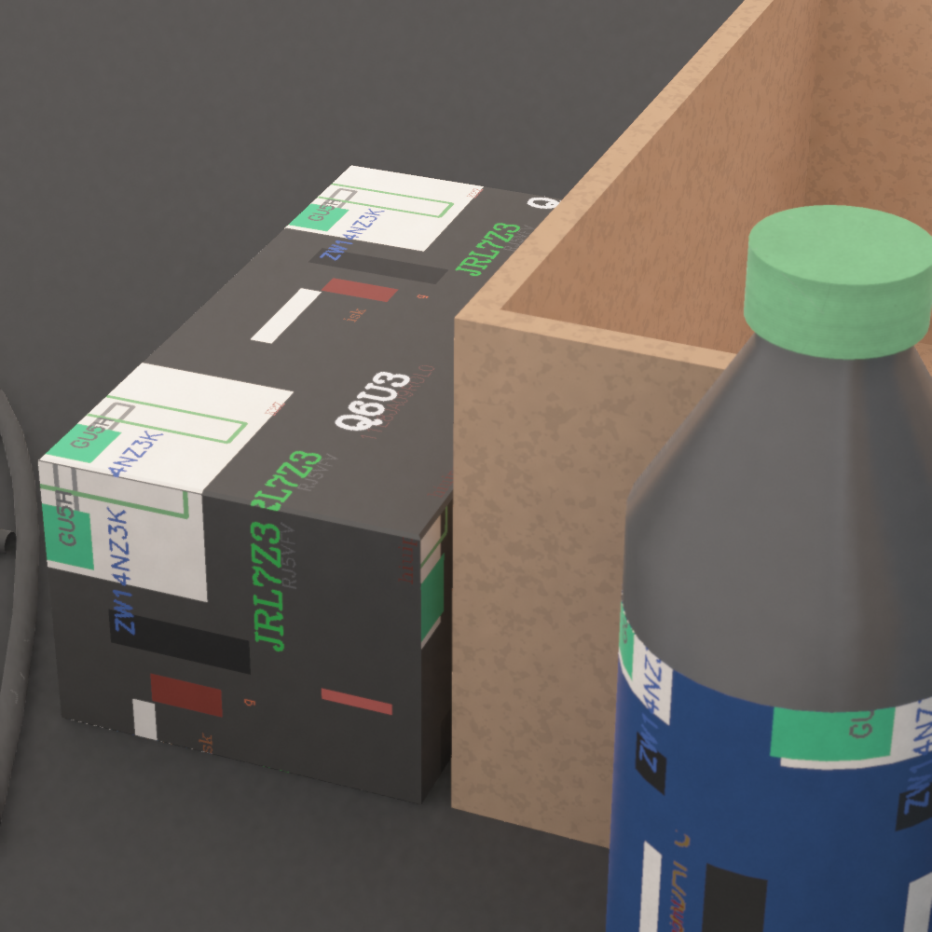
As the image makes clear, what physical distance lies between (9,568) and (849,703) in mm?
286

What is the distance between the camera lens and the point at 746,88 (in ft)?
2.080

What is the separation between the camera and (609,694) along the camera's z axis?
0.512m

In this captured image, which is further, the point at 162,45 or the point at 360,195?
the point at 162,45

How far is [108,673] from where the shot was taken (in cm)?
55.8

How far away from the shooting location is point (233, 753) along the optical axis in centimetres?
55.6

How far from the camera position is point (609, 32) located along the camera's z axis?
3.159ft

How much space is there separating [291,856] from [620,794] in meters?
0.110

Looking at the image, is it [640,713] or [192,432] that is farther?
[192,432]

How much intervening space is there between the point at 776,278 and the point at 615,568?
0.393ft

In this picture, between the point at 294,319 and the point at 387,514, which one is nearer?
the point at 387,514

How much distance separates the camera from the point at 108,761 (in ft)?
1.828

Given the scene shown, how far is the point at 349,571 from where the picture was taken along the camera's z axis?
20.46 inches

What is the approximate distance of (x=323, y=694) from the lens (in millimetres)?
538

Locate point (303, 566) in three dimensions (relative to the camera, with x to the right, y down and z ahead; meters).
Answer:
(-0.034, 0.021, 0.523)

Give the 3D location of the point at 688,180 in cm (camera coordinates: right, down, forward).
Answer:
(5.4, -6.9, 59.9)

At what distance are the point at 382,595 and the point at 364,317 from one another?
98 mm

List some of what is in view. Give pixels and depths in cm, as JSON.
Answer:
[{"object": "bottle", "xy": [787, 609], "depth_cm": 39.6}]
